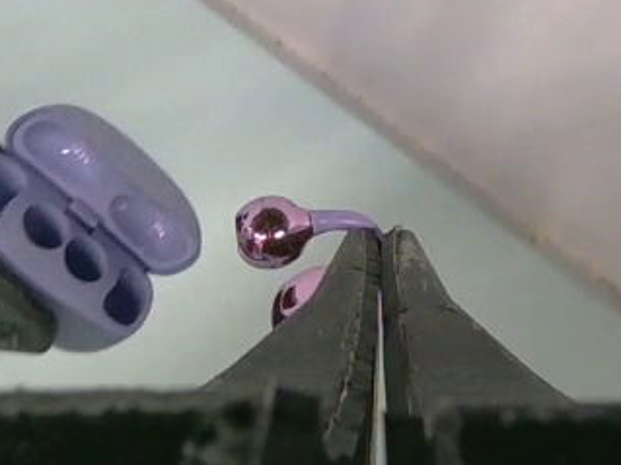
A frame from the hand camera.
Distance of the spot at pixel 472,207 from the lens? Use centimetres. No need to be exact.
Close to 68 cm.
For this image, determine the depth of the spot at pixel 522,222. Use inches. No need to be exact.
27 in.
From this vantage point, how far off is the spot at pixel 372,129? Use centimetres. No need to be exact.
About 72 cm from the camera.
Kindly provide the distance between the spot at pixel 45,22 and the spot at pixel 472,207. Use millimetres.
Somewhere around 407 mm.
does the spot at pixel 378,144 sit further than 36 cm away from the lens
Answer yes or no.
Yes.
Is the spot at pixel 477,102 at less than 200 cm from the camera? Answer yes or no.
Yes.
